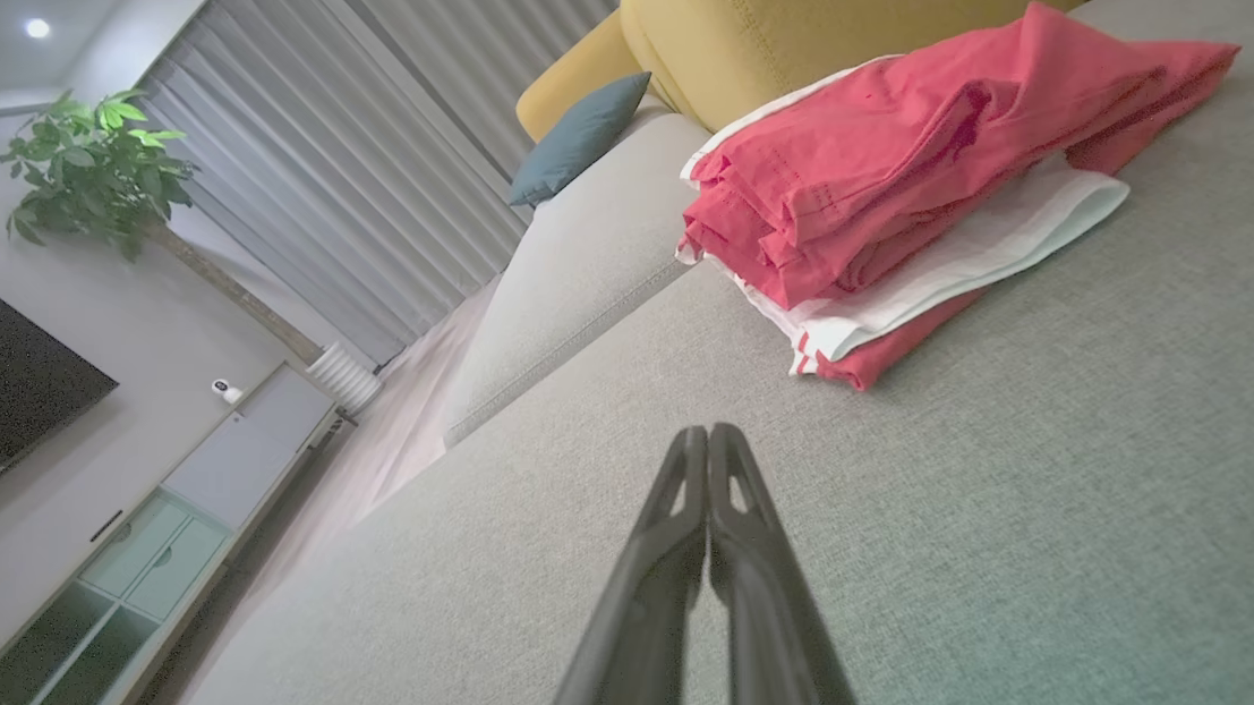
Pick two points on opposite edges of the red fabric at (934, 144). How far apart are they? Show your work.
Physical size ≈ 21.2 cm
Endpoints: (705, 249), (1158, 42)
Apparent size = sqrt((1158 - 705)^2 + (249 - 42)^2) = 498 px
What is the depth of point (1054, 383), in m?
0.18
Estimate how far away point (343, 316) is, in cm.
384.2
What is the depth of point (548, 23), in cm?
317.6
